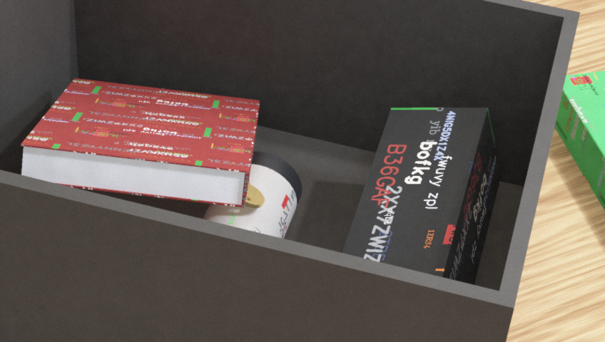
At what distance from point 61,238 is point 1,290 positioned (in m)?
0.08

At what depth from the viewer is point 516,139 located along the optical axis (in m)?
1.07

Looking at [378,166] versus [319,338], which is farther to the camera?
[378,166]

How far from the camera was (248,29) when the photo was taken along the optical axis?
1076mm

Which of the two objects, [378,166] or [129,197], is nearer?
[378,166]

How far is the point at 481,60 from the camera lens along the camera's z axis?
1035 millimetres

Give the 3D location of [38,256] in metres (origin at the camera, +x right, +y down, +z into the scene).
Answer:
(-0.165, 0.053, 0.865)

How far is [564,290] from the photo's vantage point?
1027 millimetres

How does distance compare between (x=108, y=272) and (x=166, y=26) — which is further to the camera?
(x=166, y=26)

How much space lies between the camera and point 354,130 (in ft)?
3.65

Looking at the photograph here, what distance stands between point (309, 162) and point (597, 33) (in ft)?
1.08

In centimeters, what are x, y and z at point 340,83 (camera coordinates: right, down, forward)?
(3.0, -6.9, 108.6)

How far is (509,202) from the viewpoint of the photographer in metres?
1.09

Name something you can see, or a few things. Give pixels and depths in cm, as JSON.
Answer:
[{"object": "box", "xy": [429, 192], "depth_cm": 96.0}]

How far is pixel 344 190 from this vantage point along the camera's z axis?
108.7 centimetres

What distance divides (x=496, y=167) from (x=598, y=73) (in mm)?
173

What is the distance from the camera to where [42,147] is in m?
0.88

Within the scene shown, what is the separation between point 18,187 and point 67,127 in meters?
0.11
